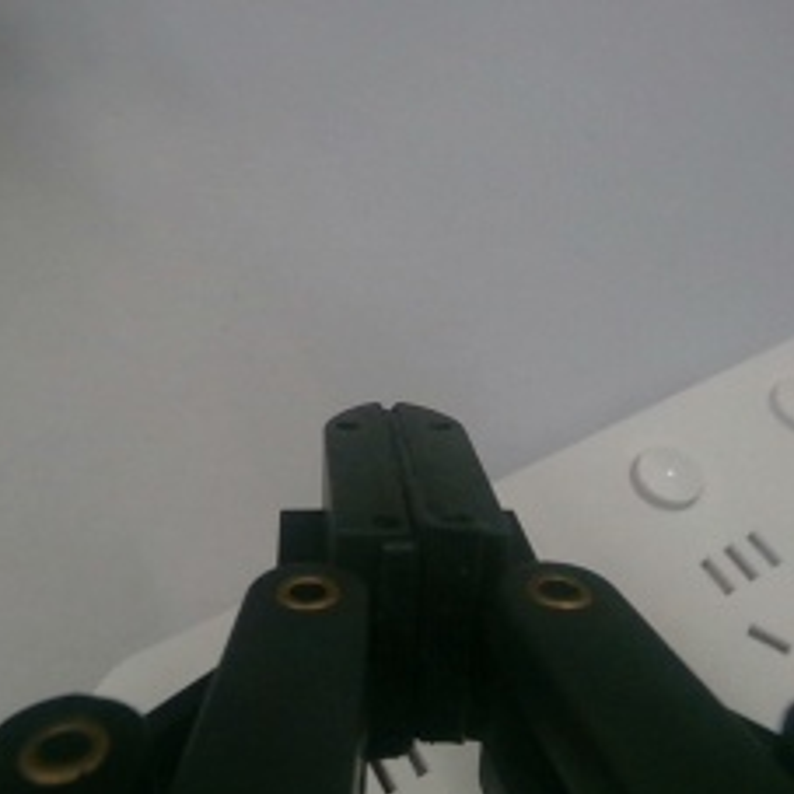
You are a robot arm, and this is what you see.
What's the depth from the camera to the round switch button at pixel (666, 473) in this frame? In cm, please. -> 16.1 centimetres.
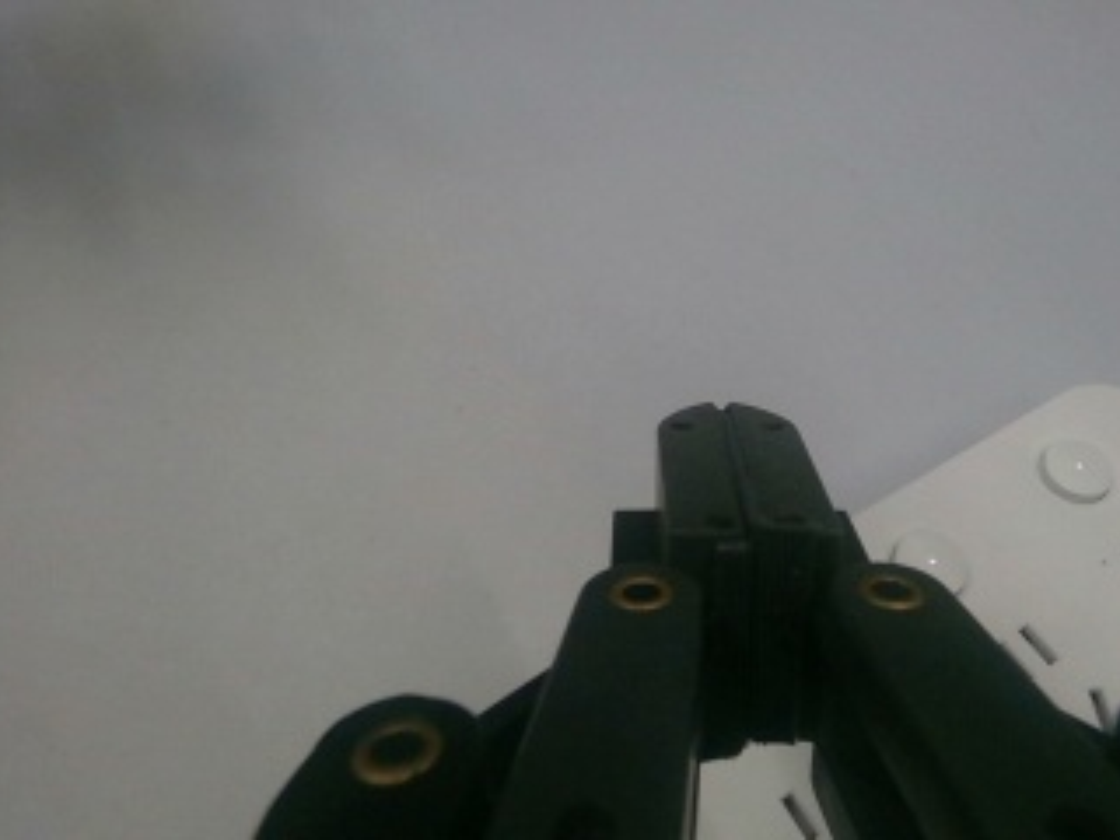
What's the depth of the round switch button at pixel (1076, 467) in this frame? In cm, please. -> 15.9 centimetres.
